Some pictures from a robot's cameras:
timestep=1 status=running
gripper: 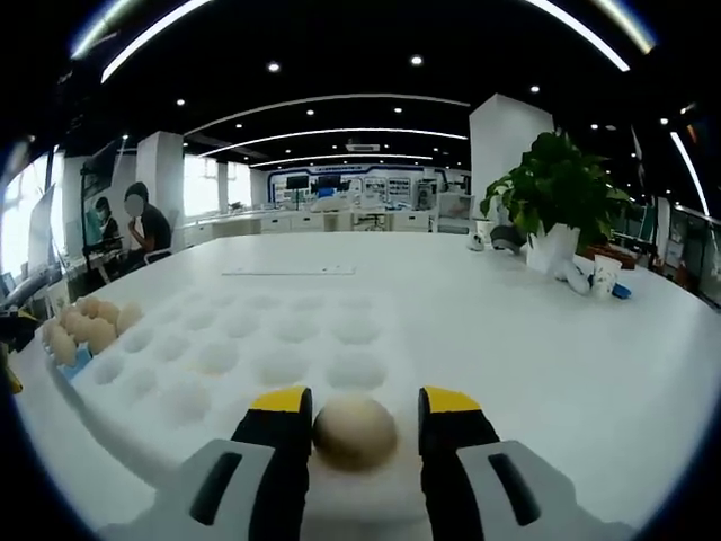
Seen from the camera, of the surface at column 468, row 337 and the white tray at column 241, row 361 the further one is the surface at column 468, row 337.
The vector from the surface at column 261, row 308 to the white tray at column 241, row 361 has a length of 9.4 cm.
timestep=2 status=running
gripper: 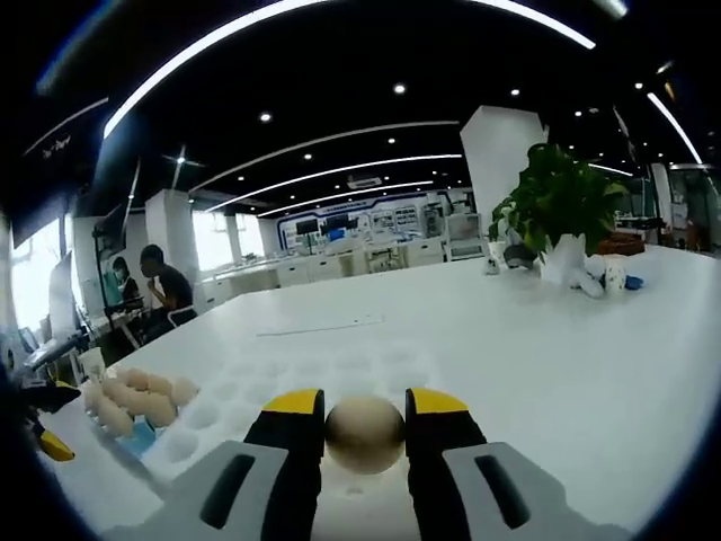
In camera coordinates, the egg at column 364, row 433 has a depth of 8.4 cm.
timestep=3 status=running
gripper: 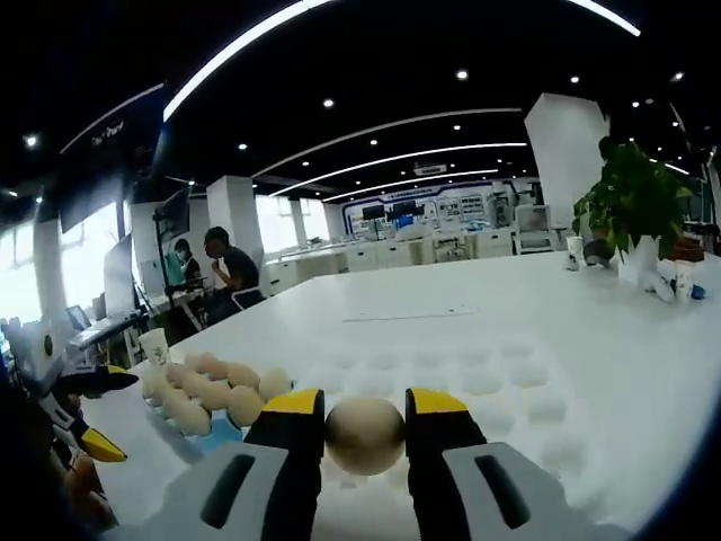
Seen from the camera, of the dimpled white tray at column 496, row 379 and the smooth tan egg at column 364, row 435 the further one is the dimpled white tray.
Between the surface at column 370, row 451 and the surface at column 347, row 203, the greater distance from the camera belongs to the surface at column 347, row 203.
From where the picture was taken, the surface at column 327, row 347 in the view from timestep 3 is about 40.3 cm away.
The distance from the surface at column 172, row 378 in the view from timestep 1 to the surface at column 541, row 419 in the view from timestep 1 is 27.2 cm.
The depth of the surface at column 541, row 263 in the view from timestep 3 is 66.7 cm.
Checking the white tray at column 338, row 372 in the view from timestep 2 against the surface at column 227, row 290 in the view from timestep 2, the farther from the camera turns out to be the surface at column 227, row 290 in the view from timestep 2.
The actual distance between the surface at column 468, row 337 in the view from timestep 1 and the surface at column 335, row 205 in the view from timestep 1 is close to 282.3 cm.
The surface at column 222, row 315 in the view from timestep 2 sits 74.4 cm from the camera.
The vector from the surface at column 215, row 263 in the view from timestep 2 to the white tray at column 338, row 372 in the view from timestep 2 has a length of 591.9 cm.
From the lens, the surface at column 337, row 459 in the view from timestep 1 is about 7.7 cm away.
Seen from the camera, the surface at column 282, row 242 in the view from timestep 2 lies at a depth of 569.8 cm.
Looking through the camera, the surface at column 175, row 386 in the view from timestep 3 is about 22.1 cm away.
